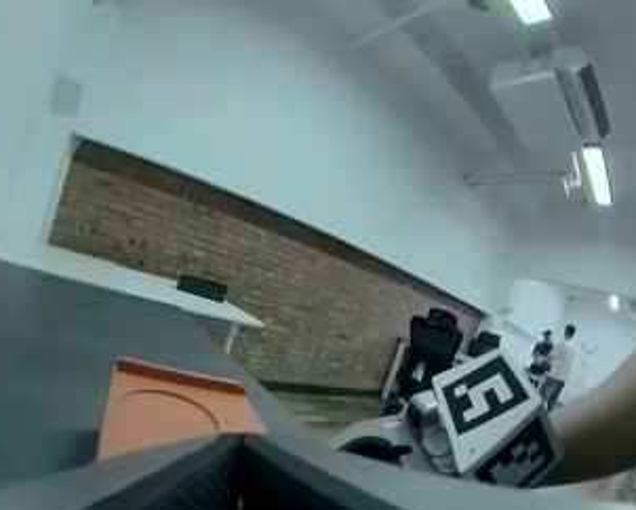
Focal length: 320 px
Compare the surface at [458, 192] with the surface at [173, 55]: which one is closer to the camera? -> surface at [173, 55]
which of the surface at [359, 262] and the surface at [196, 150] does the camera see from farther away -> surface at [359, 262]
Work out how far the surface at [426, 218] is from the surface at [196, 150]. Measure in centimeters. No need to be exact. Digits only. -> 226
